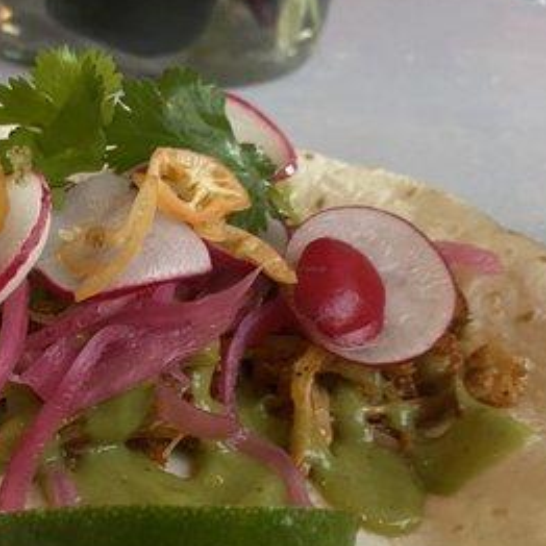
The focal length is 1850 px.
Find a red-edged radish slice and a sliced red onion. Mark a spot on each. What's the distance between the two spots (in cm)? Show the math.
Red-edged radish slice: pixel (399, 280), depth ≈ 29.9 cm
Sliced red onion: pixel (53, 419), depth ≈ 27.6 cm
Difference in the image plane ≈ 6.0 cm
Depth difference = 29.9 - 27.6 = 2.3 cm
Total distance = √(difference in the image plane² + depth difference²) = √(6.0² + 2.3²) = 6.4 cm
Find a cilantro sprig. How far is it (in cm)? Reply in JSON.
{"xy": [123, 126], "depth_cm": 29.8}
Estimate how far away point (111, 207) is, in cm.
28.9
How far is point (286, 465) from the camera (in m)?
0.28
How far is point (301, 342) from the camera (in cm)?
29.4
